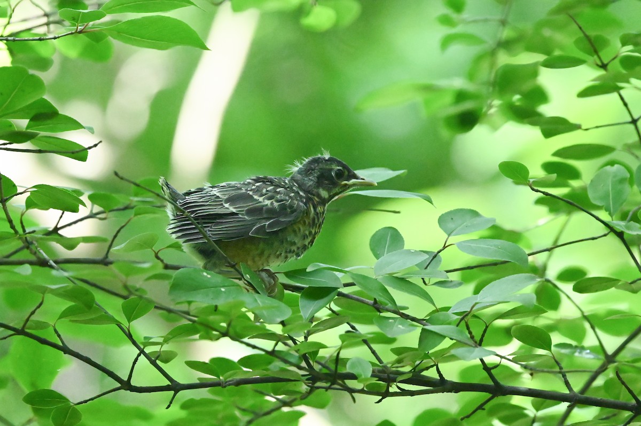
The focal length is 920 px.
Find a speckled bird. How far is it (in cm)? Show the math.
Position in the image: (260, 214)
Edge pixels: (176, 237), (374, 183)
Size in the image = sqrt((374 - 176)**2 + (237 - 183)**2) = 205 px
Real size ~ 16.0 cm
Depth = focal length * real size / size in the image = 920 * 16.0 / 205 = 71.8 cm
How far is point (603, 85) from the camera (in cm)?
58.0
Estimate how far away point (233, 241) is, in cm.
70.2
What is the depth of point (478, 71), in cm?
72.0
